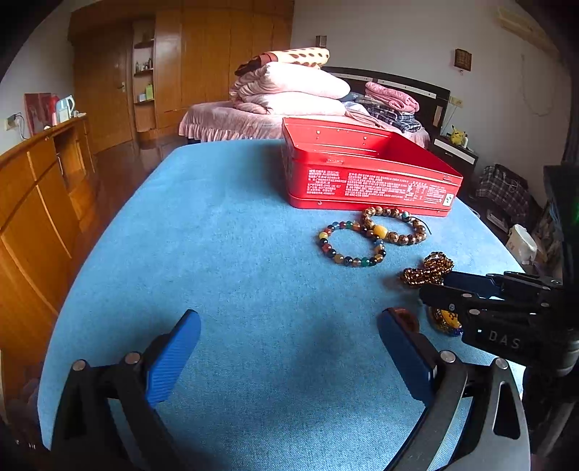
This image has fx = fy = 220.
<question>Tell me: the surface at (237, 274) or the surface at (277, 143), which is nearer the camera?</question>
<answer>surface at (237, 274)</answer>
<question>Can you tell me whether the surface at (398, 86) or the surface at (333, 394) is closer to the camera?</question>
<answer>surface at (333, 394)</answer>
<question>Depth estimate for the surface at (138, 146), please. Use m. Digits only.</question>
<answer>2.385</answer>
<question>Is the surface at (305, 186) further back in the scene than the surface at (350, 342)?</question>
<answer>yes</answer>
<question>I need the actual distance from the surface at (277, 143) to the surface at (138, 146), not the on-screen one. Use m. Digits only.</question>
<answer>3.123</answer>
